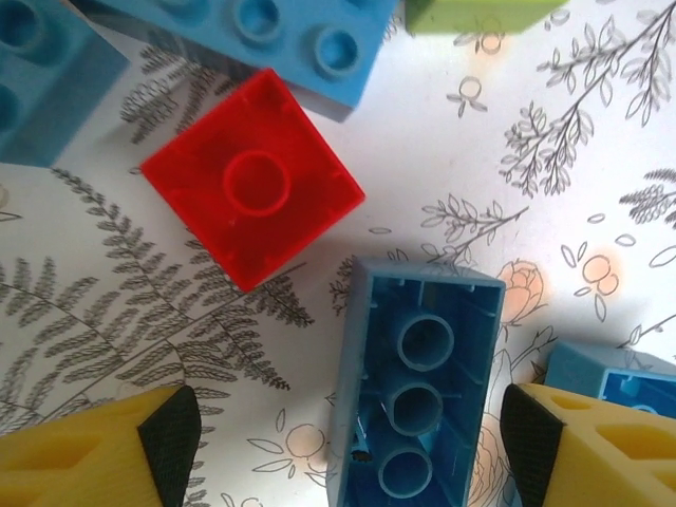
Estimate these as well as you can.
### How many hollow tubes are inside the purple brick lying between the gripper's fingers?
It's blue, with three tubes.

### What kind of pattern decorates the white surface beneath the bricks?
It has line drawings of ferns, leafy sprigs and berries, with touches of pale orange.

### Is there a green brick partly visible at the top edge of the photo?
Yes, part of a lime green brick shows at the top edge.

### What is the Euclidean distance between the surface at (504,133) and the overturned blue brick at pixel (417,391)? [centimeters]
7.1 centimetres.

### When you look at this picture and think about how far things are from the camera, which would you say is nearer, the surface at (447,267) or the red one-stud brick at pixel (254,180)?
The red one-stud brick at pixel (254,180).

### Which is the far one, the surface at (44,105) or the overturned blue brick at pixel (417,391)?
The overturned blue brick at pixel (417,391).

